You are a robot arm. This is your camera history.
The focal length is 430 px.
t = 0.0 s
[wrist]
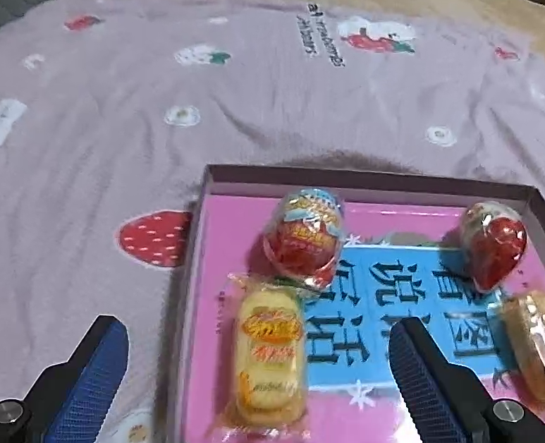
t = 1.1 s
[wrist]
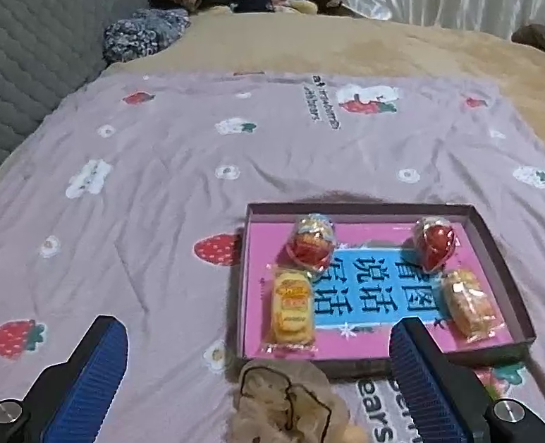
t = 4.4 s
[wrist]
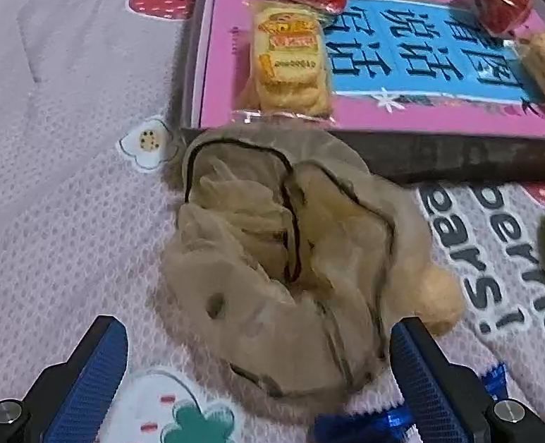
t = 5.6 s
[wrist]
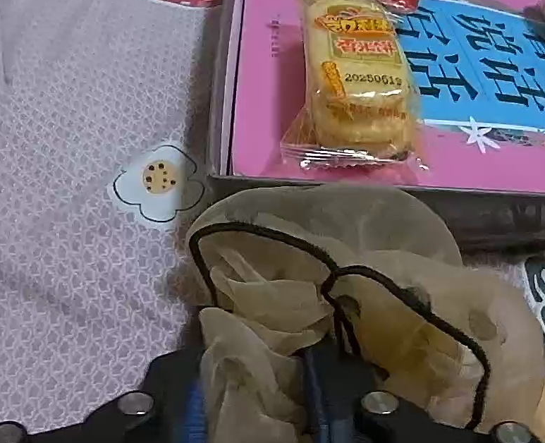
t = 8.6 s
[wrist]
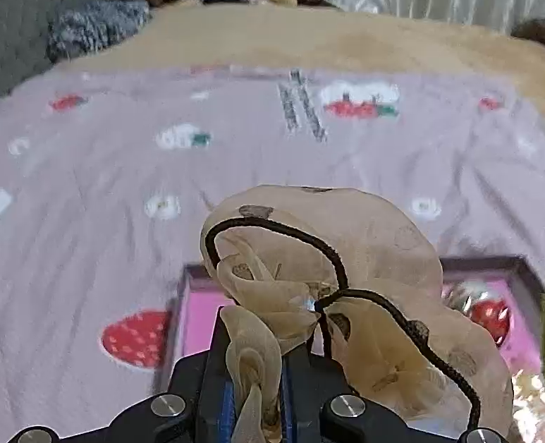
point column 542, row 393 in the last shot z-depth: 25 centimetres
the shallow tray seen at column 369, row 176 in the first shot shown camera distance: 36 centimetres
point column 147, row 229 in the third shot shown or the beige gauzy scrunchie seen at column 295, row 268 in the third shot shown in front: the beige gauzy scrunchie seen at column 295, row 268 in the third shot shown
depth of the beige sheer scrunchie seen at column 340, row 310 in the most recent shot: 10 centimetres
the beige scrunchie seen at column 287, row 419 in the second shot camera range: 33 centimetres
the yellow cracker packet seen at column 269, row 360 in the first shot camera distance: 23 centimetres
